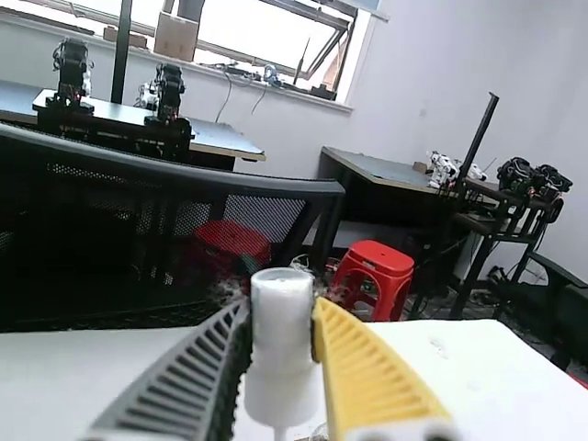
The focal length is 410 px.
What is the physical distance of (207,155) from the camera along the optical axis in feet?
5.611

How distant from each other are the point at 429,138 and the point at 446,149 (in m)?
0.159

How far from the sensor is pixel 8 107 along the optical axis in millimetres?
1321

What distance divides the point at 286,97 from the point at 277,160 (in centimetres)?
35.3

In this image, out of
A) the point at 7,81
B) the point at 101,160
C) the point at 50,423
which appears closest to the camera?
the point at 50,423

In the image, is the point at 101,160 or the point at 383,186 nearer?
the point at 101,160

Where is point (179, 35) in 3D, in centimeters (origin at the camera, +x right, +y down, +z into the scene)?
(-55.9, -90.0, 201.2)

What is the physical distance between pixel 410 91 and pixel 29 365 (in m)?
2.513

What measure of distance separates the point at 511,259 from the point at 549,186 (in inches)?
30.97

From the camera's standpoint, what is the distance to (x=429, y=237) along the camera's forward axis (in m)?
2.474

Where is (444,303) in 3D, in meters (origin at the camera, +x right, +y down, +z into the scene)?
(0.826, 0.454, 2.309)

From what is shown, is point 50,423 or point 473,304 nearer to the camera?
point 50,423

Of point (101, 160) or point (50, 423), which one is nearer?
point (50, 423)

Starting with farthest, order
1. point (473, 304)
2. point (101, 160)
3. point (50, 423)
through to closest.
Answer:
1. point (473, 304)
2. point (101, 160)
3. point (50, 423)

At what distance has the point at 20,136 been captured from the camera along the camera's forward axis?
0.480 metres

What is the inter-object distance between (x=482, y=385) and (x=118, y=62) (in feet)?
5.382

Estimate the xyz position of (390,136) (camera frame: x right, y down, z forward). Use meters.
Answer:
(0.600, -0.536, 2.606)

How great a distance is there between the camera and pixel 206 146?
1600 millimetres

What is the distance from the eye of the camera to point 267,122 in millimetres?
2325

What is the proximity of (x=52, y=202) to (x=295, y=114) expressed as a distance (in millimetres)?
1925

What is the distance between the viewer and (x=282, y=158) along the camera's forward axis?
2.428 meters

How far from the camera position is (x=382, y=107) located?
2517mm

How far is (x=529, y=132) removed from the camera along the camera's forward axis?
2733 mm
